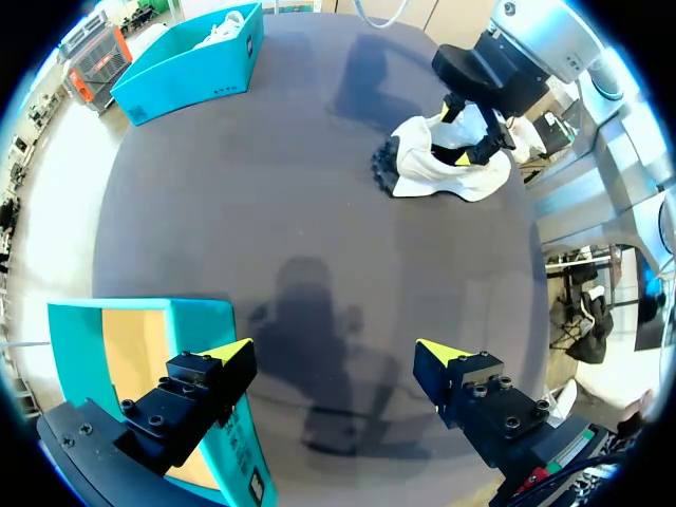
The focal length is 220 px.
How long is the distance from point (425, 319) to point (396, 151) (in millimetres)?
237

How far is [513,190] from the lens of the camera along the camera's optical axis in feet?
1.238

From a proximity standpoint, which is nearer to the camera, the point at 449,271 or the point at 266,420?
the point at 266,420

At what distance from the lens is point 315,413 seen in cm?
25.2

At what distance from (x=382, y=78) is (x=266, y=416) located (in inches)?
27.05

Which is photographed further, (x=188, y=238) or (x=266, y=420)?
(x=188, y=238)

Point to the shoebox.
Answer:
(73, 326)

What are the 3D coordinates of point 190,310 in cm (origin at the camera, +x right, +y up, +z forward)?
(-12.5, -4.4, 15.9)

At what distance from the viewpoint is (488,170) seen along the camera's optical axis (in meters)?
0.280

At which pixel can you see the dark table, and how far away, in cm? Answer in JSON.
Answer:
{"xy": [265, 190], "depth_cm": 30.1}

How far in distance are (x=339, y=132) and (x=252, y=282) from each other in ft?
0.908

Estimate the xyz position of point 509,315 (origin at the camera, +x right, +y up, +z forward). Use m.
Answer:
(0.327, -0.108, 0.319)

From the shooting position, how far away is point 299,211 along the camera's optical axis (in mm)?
302

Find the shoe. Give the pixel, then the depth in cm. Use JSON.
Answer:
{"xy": [444, 169], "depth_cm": 25.9}

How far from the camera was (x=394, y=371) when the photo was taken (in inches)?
10.90

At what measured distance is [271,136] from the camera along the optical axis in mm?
320

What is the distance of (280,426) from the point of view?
0.241m

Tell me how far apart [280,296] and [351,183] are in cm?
19.0

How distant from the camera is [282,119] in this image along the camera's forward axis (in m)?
0.330

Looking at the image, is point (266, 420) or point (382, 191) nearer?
point (266, 420)
